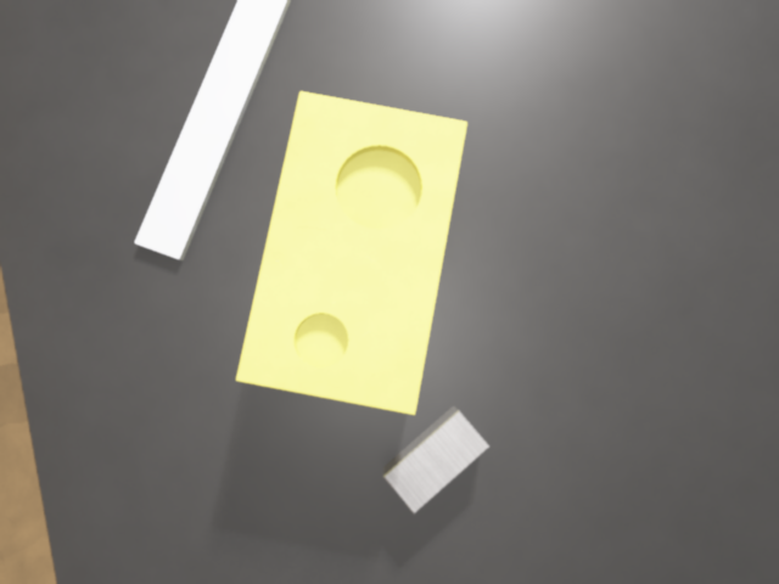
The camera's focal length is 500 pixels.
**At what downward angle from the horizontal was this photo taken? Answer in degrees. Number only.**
83

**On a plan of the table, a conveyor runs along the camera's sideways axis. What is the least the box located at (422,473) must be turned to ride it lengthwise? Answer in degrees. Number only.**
40

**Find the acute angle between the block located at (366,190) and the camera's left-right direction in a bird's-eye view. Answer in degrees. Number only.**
79

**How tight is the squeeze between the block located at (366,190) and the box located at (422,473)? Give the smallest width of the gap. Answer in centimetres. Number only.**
2

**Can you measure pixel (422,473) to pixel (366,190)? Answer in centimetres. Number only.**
16

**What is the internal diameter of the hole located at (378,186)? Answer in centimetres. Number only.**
5

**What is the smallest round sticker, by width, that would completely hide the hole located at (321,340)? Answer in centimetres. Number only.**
3

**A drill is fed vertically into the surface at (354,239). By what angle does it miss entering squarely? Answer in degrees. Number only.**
0

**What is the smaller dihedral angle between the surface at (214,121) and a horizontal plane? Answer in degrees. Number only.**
0

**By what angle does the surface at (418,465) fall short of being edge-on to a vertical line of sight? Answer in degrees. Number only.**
90

